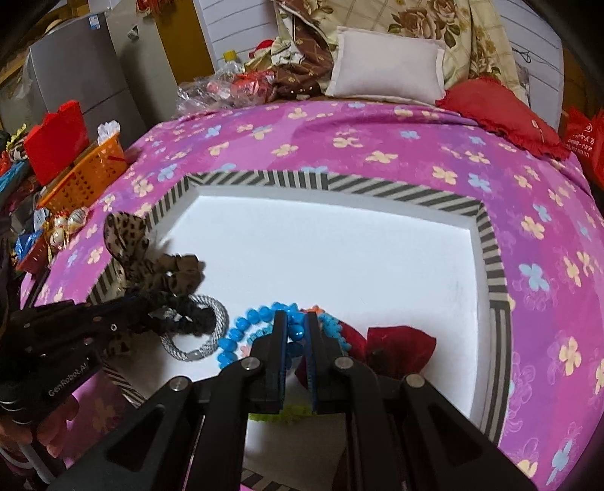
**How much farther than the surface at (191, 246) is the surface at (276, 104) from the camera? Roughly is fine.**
34 centimetres

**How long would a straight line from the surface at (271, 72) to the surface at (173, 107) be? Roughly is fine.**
93 centimetres

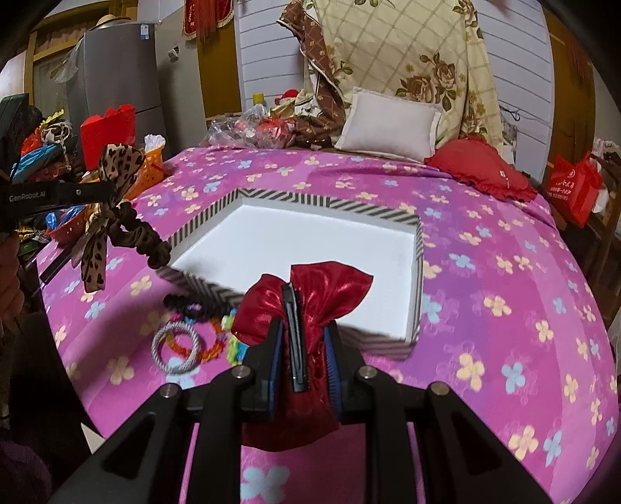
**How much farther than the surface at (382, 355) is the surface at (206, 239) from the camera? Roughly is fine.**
17 centimetres

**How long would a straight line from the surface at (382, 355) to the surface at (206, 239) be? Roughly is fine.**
31 centimetres

